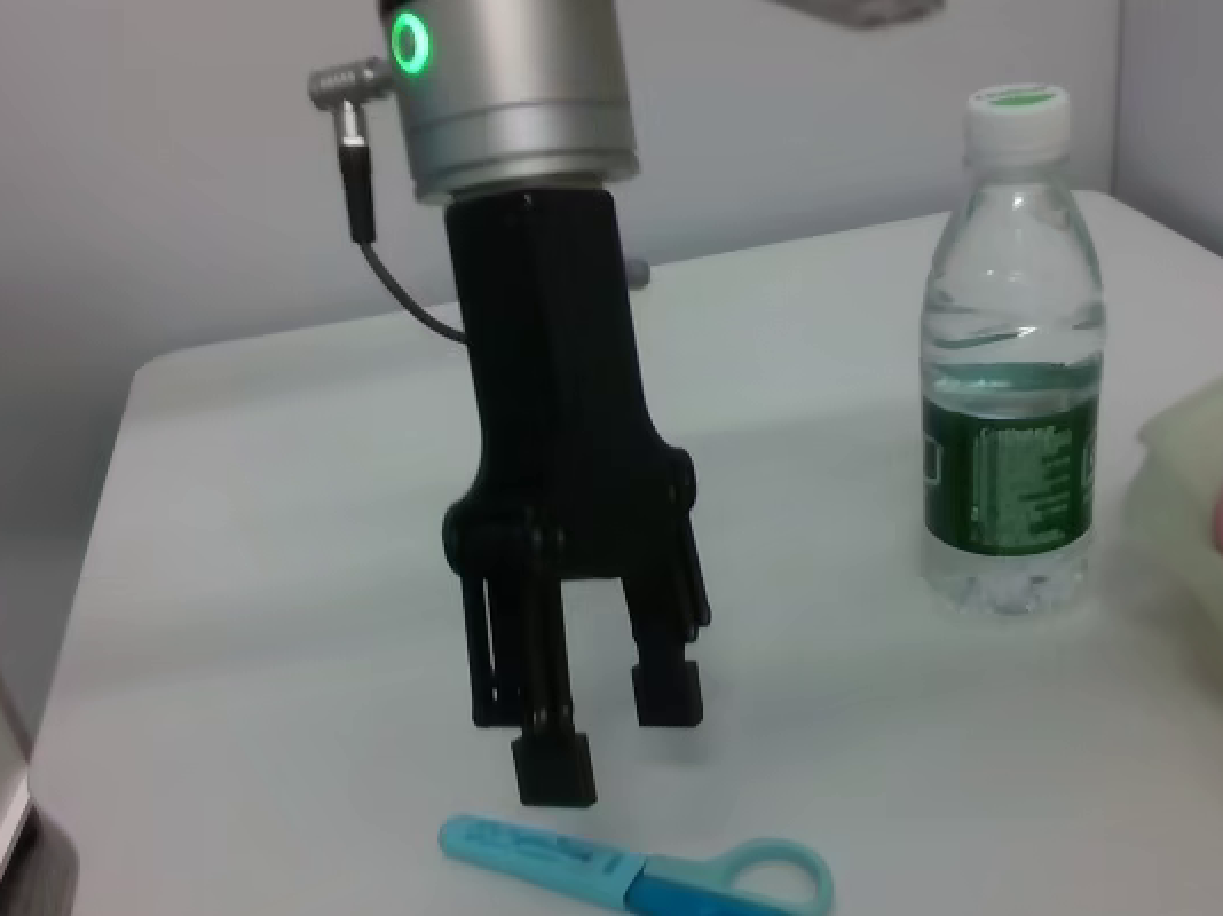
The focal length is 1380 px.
At what distance from the camera does the scissors appear?
[A] 16.0 inches [B] 7.4 inches
Answer: A
Let me know whether the bottle exceeds 4 inches in width.
[A] Yes [B] No
Answer: B
depth from camera for the bottle
[A] 80.2 inches [B] 8.5 inches [C] 17.9 inches [D] 37.9 inches
Answer: C
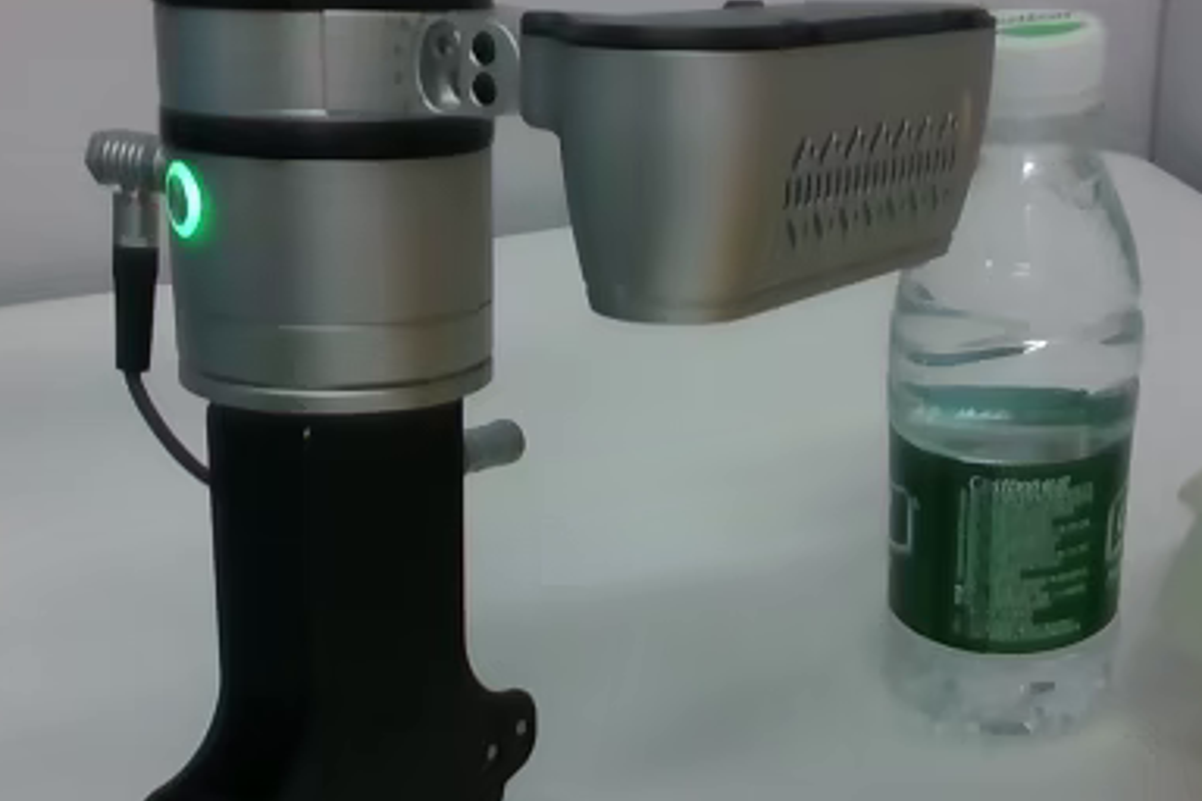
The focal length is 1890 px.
At what distance from the camera does the bottle appear?
[A] 9.1 inches [B] 17.8 inches
Answer: B
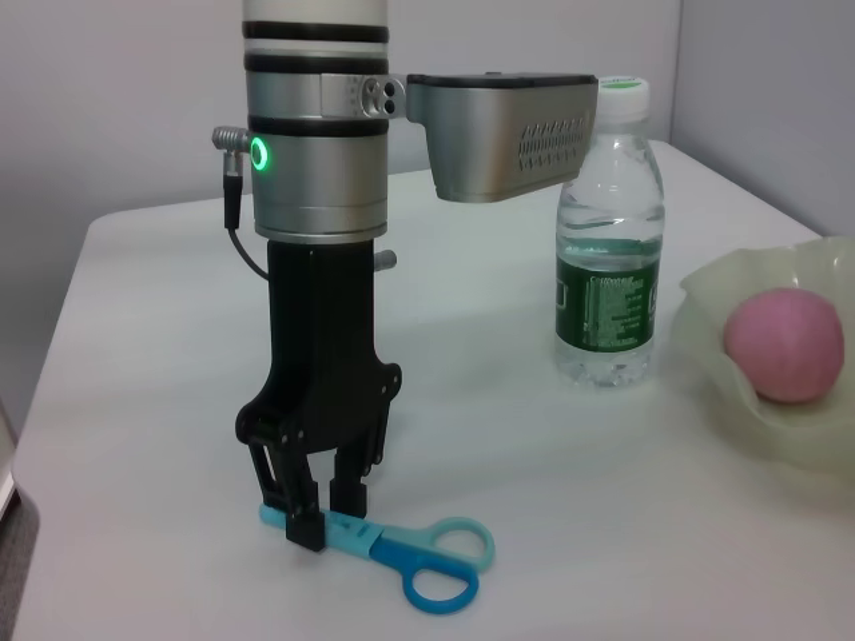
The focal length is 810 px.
At what distance from the camera does the pink peach appear?
[A] 17.7 inches [B] 33.1 inches [C] 9.4 inches
Answer: A
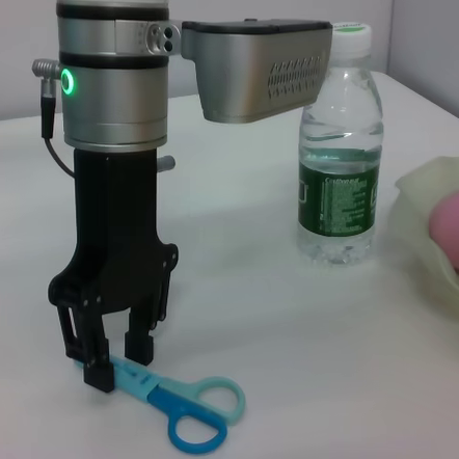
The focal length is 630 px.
At what distance from the camera does the bottle appear?
[A] 36.0 inches [B] 72.7 inches [C] 17.9 inches
Answer: C
